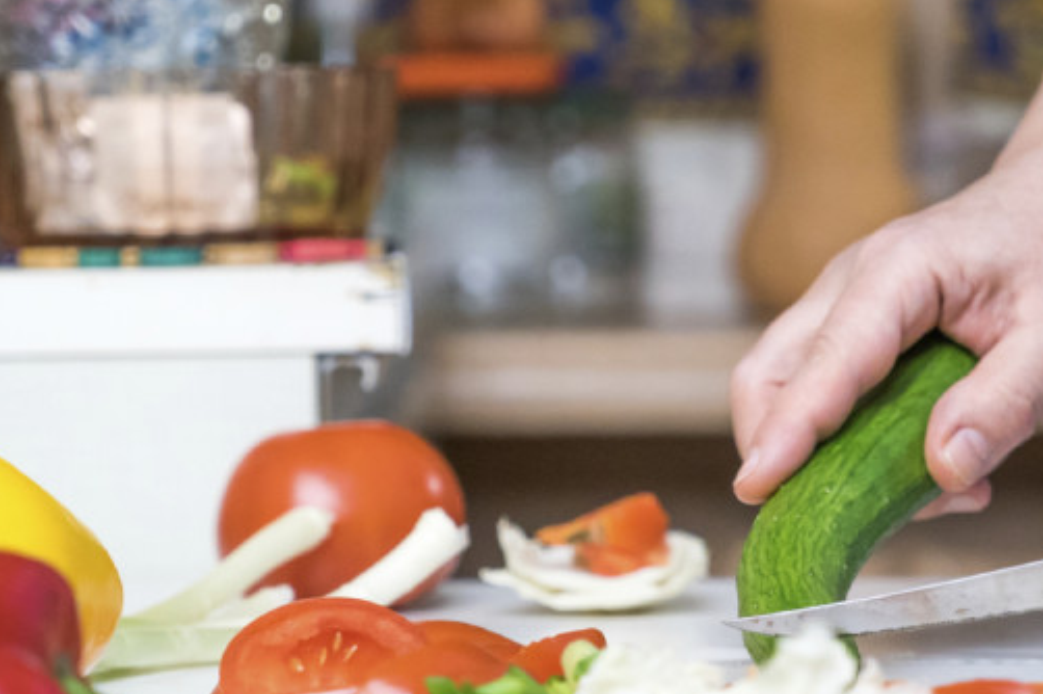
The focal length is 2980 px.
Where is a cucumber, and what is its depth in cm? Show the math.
Pixel: (850, 491)
Endpoints: (742, 634), (956, 345)
Size in the image = √((956 − 742)² + (634 − 345)²) = 360 px
Actual size ≈ 11.0 cm
Distance from the camera = focal length × actual size ÷ size in the image = 2980 × 11.0 ÷ 360 = 91.1 cm
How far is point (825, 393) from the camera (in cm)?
91.3
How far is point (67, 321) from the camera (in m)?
1.236
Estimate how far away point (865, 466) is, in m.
0.911
